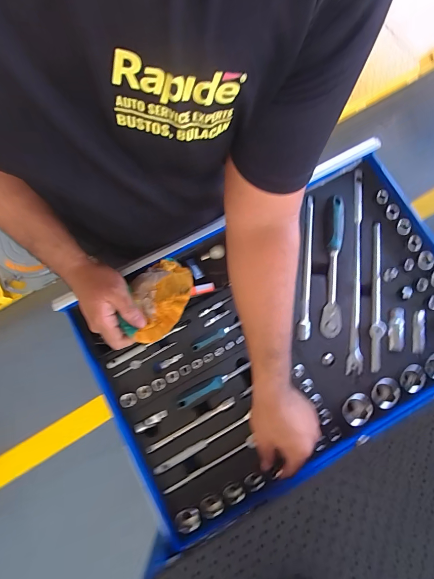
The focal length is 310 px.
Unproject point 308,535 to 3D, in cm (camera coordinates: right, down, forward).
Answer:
(11.1, 29.8, 37.1)

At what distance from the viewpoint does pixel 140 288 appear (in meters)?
0.45

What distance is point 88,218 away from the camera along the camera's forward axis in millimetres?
383

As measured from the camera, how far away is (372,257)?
1.734 ft

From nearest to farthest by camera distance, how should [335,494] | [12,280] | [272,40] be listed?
[272,40] < [335,494] < [12,280]

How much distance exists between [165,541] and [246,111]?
20.90 inches

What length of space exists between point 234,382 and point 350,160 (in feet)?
1.42

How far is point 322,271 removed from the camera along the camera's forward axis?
52.3 centimetres

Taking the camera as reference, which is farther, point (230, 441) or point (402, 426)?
point (230, 441)

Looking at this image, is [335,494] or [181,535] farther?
[181,535]

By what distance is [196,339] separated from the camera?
0.50 metres

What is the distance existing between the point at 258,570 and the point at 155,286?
1.229 feet

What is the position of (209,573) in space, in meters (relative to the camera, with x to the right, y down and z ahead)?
(-0.009, 0.333, 0.359)

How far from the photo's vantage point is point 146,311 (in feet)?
1.44

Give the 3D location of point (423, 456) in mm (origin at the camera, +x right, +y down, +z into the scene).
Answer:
(263, 213, 391)

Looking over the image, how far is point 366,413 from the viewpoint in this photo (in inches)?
18.38

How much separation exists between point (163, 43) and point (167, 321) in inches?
13.00

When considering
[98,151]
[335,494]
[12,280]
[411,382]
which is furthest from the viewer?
[12,280]

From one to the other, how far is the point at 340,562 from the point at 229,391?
0.24m

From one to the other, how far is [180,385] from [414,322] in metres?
0.40

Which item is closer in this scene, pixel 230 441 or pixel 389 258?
pixel 230 441

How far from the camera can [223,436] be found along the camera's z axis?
1.541 feet

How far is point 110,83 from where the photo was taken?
0.21m
